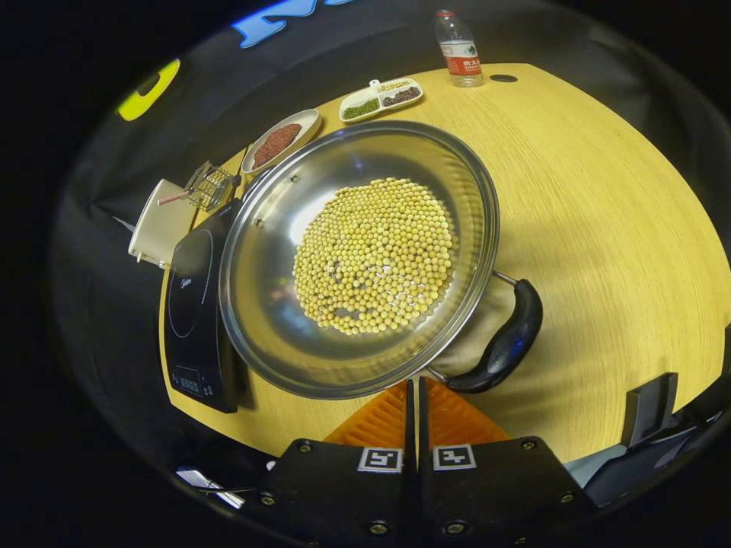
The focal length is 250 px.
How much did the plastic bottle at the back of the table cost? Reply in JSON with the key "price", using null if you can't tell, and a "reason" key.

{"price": null, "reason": "The photo doesn't show what the bottle cost, so I can't tell."}

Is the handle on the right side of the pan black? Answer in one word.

Yes

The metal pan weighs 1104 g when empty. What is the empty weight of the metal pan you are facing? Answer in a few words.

1104 g

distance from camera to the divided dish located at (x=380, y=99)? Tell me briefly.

The camera is 34.8 cm from the divided dish located at (x=380, y=99).

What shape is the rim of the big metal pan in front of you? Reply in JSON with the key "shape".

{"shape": "round"}

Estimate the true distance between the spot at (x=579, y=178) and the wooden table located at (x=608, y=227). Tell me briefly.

Just about 7.5 cm.

